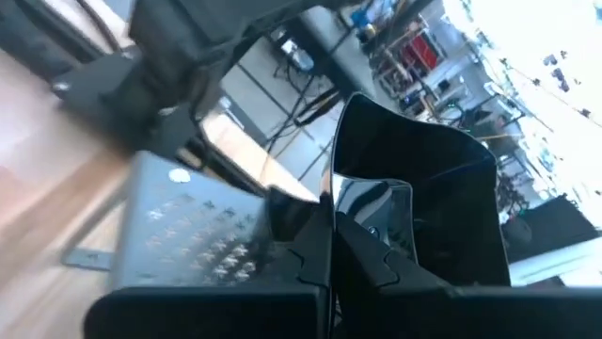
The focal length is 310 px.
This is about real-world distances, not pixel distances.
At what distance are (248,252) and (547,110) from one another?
5.035 meters

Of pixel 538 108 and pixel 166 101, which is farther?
pixel 538 108

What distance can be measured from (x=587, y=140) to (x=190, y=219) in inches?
204.34

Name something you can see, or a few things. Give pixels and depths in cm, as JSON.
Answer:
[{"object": "plate", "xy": [400, 209], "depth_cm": 13.6}]

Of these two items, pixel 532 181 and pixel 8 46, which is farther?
pixel 532 181

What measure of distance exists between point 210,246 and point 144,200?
0.042 metres

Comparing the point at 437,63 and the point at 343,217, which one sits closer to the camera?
the point at 343,217

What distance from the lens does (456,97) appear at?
4298 millimetres

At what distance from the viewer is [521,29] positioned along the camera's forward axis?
3.810 meters

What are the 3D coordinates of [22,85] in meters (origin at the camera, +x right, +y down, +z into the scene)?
(-0.262, -0.082, 0.280)

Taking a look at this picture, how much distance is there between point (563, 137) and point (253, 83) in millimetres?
4091

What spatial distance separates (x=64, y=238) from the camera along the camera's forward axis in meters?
0.239

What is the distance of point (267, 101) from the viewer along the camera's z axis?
249.0 cm

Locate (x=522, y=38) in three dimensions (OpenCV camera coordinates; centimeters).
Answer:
(275.1, -172.1, 384.1)

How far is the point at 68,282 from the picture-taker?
0.740ft

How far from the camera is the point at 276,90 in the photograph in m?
2.704

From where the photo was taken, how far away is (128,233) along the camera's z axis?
140 mm

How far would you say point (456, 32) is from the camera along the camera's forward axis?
4056 mm
